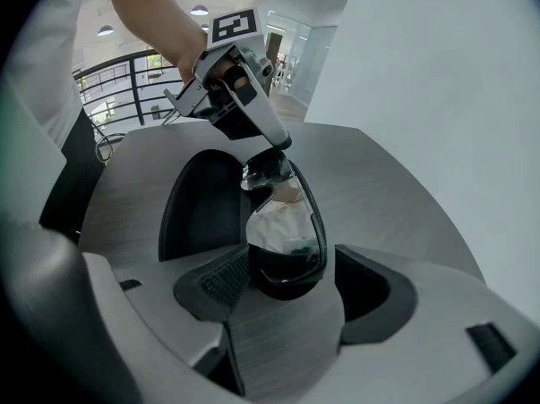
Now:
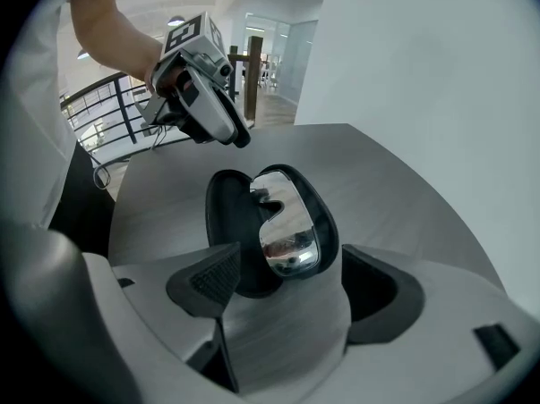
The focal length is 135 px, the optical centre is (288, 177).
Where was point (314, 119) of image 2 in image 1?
[324, 121]
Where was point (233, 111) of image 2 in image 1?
moved
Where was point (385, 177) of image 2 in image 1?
[392, 188]
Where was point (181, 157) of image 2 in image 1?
[177, 137]
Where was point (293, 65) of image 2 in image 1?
[309, 68]
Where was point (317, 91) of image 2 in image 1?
[330, 93]
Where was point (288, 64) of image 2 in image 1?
[305, 67]
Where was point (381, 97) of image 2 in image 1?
[395, 106]
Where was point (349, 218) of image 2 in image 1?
[350, 227]
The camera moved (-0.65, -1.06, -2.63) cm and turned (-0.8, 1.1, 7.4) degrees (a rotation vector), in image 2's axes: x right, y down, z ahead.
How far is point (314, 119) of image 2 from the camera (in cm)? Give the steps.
Same point in image 1: (324, 121)
Lens distortion: small
Without the rotation = (324, 121) rotated by (0.8, -1.1, -7.4) degrees = (314, 115)
Disparity in y = 115 - 119 = -4 px, too small to triangulate
Depth by eye ~ 76.0 cm
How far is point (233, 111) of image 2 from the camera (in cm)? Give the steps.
Same point in image 1: it moved, so can't triangulate
Depth by eye ~ 18.2 cm
